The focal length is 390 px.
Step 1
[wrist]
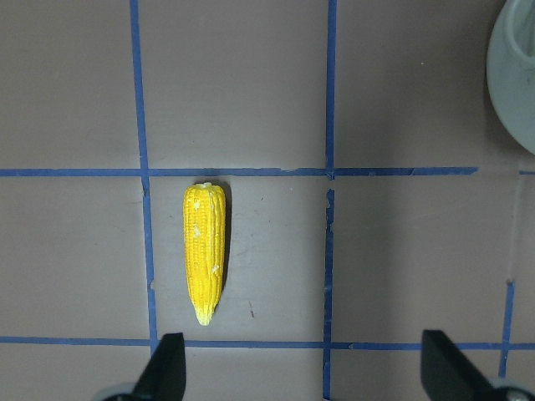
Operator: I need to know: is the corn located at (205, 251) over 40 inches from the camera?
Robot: no
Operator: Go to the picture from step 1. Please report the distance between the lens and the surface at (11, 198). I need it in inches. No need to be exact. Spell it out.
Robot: twenty inches
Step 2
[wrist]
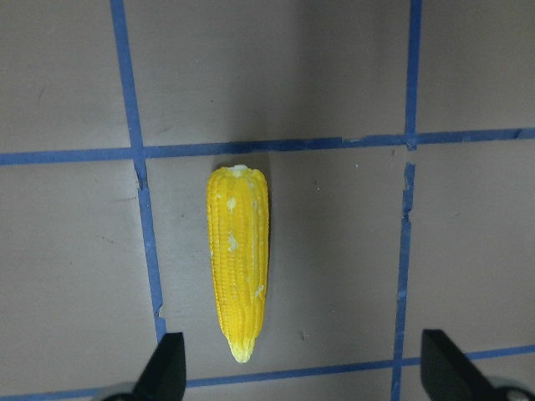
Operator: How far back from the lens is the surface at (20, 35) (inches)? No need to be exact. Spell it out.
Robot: twelve inches
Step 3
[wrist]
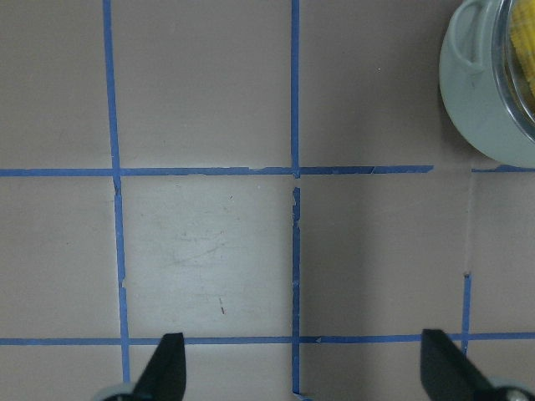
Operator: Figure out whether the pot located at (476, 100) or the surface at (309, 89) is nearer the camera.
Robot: the pot located at (476, 100)
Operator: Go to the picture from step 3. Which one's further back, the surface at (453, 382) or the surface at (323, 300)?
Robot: the surface at (323, 300)
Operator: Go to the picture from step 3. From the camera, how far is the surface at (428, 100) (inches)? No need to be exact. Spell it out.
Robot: twenty inches
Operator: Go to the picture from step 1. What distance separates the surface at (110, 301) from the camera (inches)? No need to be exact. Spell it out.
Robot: twenty-one inches
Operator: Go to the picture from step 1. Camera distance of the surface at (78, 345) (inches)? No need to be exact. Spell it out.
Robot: twenty-two inches
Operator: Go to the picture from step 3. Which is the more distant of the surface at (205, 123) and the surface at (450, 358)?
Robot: the surface at (205, 123)
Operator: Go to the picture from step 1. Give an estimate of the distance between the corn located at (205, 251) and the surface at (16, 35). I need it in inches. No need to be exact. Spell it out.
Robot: fourteen inches
